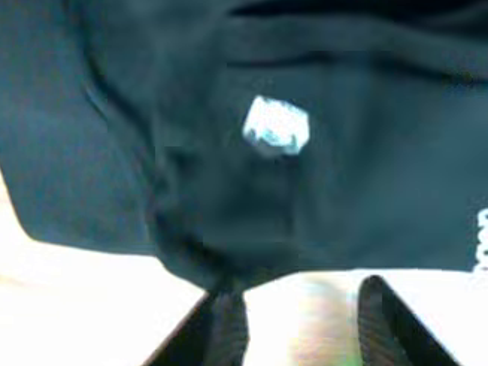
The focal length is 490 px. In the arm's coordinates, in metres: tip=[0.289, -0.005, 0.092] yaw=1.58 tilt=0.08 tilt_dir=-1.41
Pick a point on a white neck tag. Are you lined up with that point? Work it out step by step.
White neck tag: at (275, 127)
Spot straight below the gripper: (321, 100)
Offset right in the image ≈ -0.018 m
Offset up in the image ≈ -0.013 m
Image right, in the arm's axes = (cos(yaw), sin(yaw)) = (cos(1.58), sin(1.58)) = (-0.009, 1.000)
Image up, in the arm's axes = (-sin(yaw), cos(yaw)) = (-1.000, -0.009)
Move = offset right × image right + offset up × image up = -0.018 × (-0.009, 1.000) + (-0.013) × (-1.000, -0.009) = (0.013, -0.018) m
New position = tip + move = (0.289, -0.005) + (0.013, -0.018) = (0.302, -0.023) m
Length of the move = √(0.013² + (-0.018)²) = 0.022 m
Lined up (within 0.02 m)? 0.022 ≥ 0.02, so no
